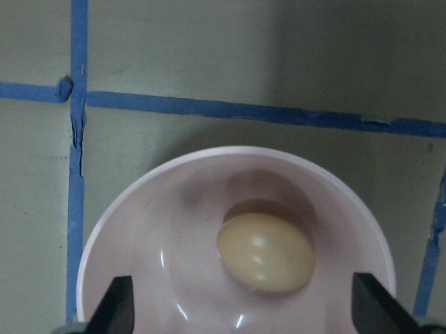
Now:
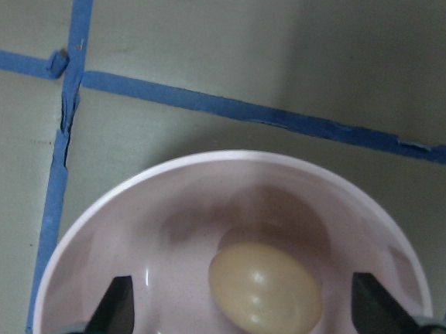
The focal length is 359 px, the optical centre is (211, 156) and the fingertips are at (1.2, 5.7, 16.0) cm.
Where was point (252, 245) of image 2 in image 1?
[251, 216]
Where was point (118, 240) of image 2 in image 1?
[135, 233]
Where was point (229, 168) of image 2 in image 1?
[219, 162]
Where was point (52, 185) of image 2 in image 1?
[72, 193]
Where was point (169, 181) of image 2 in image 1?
[170, 177]
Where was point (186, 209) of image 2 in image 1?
[189, 198]
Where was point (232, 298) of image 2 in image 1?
[239, 263]
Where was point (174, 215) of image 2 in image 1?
[179, 204]
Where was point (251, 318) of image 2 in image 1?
[257, 276]
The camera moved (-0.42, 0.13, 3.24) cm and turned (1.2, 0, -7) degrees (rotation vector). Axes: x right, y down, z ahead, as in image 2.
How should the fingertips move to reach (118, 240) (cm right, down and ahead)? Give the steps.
Match in image 1: (135, 233)
Lens distortion: small
Corrected for the turn = (135, 233) rotated by (-1.2, 0, 7) degrees = (125, 231)
Shift in y = 231 - 240 = -9 px, too small to triangulate
Estimated depth ~ 17.1 cm
Right of the camera = (x - centre x) * depth / focal length = (118 - 211) * 17.1 / 359 = -4.4 cm
Down from the camera = (y - centre y) * depth / focal length = (240 - 156) * 17.1 / 359 = 4.0 cm
From the fingertips = (right, down, depth) - fingertips = (-4.4, 4.0, 17.1) - (1.2, 5.7, 16.0) = (-5.6, -1.7, 1.1) cm
If I closed now, would that point be between the fingertips? no
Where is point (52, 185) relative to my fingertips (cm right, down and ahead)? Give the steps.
Match in image 1: (72, 193)
Lens distortion: small
Corrected for the turn = (72, 193) rotated by (-1.2, 0, 7) degrees = (68, 183)
Shift in x = 68 - 52 = 16 px
Pixels from centre = 68 - 211 = -143 px
Depth = (focal length * move right - pixels from centre * move ahead) / shift = (359 * (-0.42) - (-143) * 3.24) / 16 = (-150.78 - (-463.32)) / 16 = 312.54 / 16 = 19.5 cm
Right of the camera = (x - centre x) * depth / focal length = (52 - 211) * 19.5 / 359 = -8.6 cm
Down from the camera = (y - centre y) * depth / focal length = (185 - 156) * 19.5 / 359 = 1.6 cm
From the fingertips = (right, down, depth) - fingertips = (-8.6, 1.6, 19.5) - (1.2, 5.7, 16.0) = (-9.8, -4.1, 3.5) cm
If I closed now, would that point be between the fingertips? no
